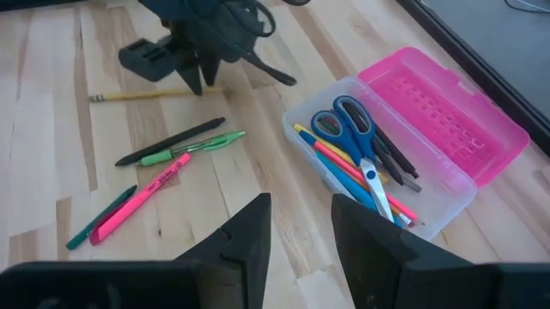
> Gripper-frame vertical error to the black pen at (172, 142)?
down by 2.1in
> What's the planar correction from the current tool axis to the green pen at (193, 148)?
left by 4.5in, down by 2.3in
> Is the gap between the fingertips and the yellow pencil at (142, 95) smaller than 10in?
no
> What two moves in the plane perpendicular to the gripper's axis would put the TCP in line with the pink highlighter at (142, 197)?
left by 6.4in, down by 3.9in
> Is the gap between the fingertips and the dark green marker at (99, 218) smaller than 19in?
yes
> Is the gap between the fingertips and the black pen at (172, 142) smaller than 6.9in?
no
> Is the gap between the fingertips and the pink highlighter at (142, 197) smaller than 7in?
no
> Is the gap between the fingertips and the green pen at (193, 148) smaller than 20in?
yes
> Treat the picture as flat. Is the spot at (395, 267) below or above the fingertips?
below
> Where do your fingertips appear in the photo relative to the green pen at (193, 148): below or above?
below
